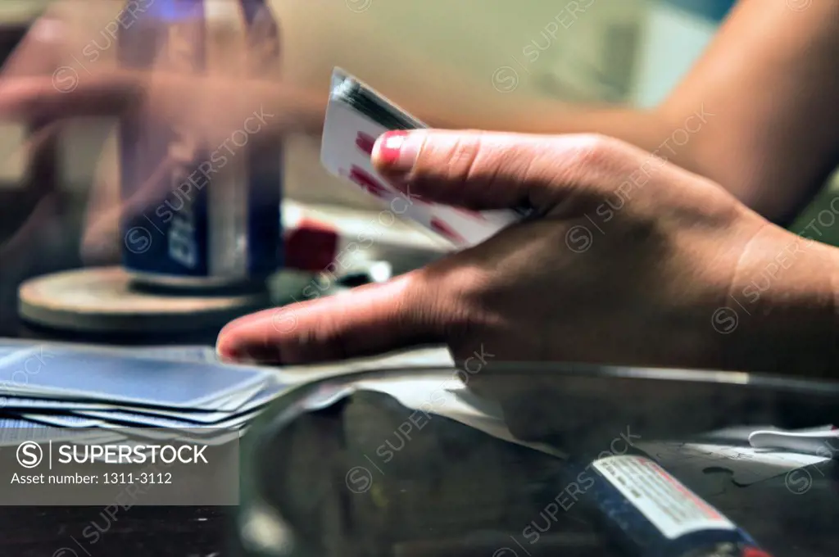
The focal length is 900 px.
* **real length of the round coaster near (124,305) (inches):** 4
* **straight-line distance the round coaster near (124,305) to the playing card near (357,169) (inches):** 4
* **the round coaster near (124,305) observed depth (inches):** 13
